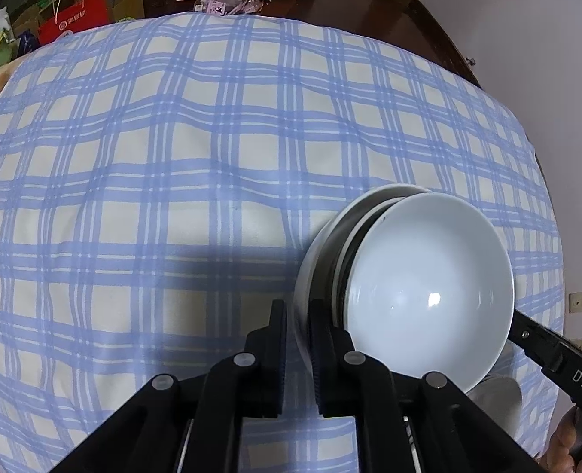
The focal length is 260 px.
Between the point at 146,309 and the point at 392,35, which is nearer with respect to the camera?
the point at 146,309

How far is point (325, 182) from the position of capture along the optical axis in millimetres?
187

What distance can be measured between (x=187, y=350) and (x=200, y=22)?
29.8cm

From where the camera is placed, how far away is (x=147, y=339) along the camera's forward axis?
13.8 cm

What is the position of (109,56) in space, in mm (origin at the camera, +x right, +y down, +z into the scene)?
(-184, -181, 172)

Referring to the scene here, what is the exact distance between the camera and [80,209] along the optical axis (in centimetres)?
14.2

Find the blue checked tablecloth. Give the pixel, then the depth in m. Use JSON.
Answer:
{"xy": [171, 175], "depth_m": 0.162}

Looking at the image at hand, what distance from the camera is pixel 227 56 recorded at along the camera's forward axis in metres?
0.20

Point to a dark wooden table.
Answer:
[364, 7]

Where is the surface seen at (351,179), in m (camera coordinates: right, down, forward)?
(0.045, -0.043, 0.192)

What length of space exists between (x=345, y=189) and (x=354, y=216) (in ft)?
0.24

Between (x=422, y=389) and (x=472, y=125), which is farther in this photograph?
(x=472, y=125)

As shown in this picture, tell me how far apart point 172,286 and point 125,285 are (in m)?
0.03

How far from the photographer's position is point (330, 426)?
0.498ft

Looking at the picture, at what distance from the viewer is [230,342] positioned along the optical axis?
0.495ft

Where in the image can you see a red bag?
[72, 20]

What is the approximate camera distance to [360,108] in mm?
215

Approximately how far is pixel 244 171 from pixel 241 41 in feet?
0.48

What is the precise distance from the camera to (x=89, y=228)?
141mm

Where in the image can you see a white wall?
(578, 89)

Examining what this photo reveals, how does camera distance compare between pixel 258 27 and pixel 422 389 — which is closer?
pixel 422 389
